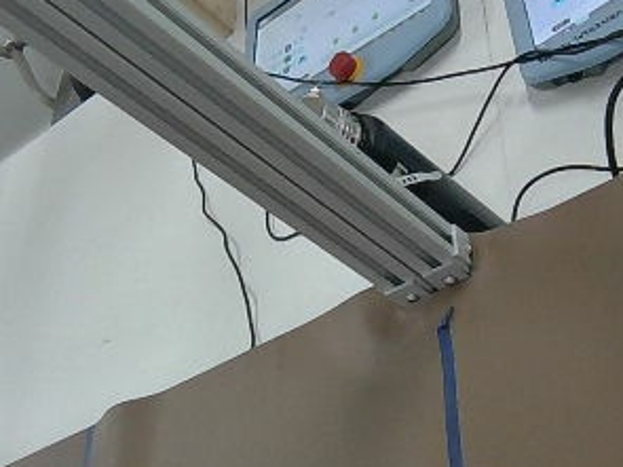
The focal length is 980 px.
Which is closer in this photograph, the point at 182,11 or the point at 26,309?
the point at 182,11

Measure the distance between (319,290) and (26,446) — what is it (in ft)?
1.53

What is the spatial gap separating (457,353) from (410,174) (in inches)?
5.21

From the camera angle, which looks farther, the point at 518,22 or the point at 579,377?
the point at 518,22

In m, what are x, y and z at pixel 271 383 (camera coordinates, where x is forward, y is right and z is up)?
(0.761, -0.031, -0.117)

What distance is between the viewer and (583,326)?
23.06 inches

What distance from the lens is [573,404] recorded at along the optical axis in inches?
22.23

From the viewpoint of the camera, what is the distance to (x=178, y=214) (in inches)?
47.04

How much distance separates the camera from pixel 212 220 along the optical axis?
1134 mm

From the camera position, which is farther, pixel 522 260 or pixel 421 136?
pixel 421 136

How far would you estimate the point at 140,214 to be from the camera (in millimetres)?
1260

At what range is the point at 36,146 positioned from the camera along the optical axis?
1589 mm

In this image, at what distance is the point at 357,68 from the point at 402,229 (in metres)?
0.43

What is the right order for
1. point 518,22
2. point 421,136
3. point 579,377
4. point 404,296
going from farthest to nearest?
point 421,136 → point 518,22 → point 404,296 → point 579,377

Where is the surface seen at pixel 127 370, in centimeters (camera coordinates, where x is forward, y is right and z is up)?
(111.0, -20.7, -15.5)

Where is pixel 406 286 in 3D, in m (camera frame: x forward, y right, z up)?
(0.671, 0.066, -0.037)

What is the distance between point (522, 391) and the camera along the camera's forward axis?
0.59 metres

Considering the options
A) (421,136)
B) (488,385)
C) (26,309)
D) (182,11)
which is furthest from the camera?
(26,309)

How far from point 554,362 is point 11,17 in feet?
1.18

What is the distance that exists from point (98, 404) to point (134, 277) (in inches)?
6.39

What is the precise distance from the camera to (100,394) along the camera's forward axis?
44.27 inches

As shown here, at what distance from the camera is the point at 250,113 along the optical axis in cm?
54.4

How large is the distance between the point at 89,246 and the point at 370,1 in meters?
0.51
